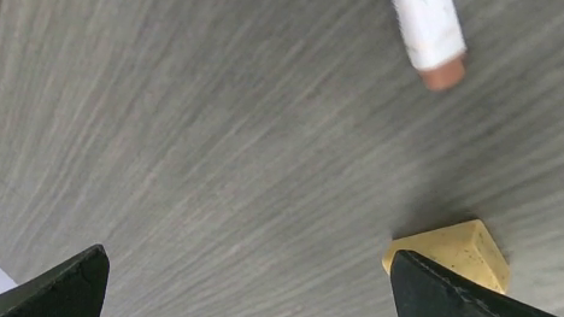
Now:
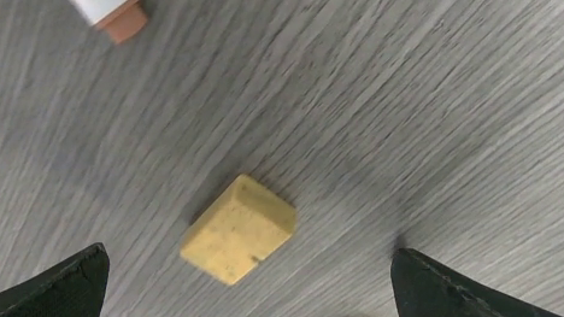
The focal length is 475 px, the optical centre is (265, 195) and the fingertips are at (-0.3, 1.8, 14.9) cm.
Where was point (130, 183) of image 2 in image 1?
[368, 201]
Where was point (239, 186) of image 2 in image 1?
[477, 231]
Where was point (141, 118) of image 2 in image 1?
[409, 150]
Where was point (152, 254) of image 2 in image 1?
[355, 266]
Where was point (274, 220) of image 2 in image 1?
[496, 274]
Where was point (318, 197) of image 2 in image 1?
[556, 266]
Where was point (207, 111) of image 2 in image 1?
[479, 161]
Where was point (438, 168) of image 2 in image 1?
out of view
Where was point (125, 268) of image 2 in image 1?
[324, 269]
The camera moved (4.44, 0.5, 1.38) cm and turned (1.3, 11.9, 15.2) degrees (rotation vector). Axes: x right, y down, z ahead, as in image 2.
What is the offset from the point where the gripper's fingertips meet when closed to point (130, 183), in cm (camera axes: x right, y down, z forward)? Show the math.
Match in image 1: (368, 201)
Lens distortion: small
Corrected for the turn = (368, 201) rotated by (-1.3, -11.9, -15.2) degrees = (268, 198)
Disparity in x = 268 - 130 = 138 px
Pixels from centre = 268 - 265 = 3 px
Depth = (focal length * move right - pixels from centre * move ahead) / disparity = (475 * 4.44 - 3 * 1.38) / 138 = (2109 - 4.14) / 138 = 2104.86 / 138 = 15.3 cm
Right of the camera = (x - centre x) * depth / focal length = (130 - 265) * 15.3 / 475 = -4.3 cm
Down from the camera = (y - centre y) * depth / focal length = (183 - 195) * 15.3 / 475 = -0.4 cm
Offset = (right, down, depth) - fingertips = (-4.3, -0.4, 15.3) - (-0.3, 1.8, 14.9) = (-4.0, -2.2, 0.4) cm
Between the fingers? no
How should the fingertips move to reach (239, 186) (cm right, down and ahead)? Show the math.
Match in image 1: (477, 231)
Lens distortion: small
Corrected for the turn = (477, 231) rotated by (-1.3, -11.9, -15.2) degrees = (372, 198)
Disparity in x = 372 - 239 = 133 px
Pixels from centre = 372 - 265 = 107 px
Depth = (focal length * move right - pixels from centre * move ahead) / disparity = (475 * 4.44 - 107 * 1.38) / 133 = (2109 - 147.66) / 133 = 1961.34 / 133 = 14.7 cm
Right of the camera = (x - centre x) * depth / focal length = (239 - 265) * 14.7 / 475 = -0.8 cm
Down from the camera = (y - centre y) * depth / focal length = (186 - 195) * 14.7 / 475 = -0.3 cm
Offset = (right, down, depth) - fingertips = (-0.8, -0.3, 14.7) - (-0.3, 1.8, 14.9) = (-0.5, -2.1, -0.2) cm
Between the fingers? maybe
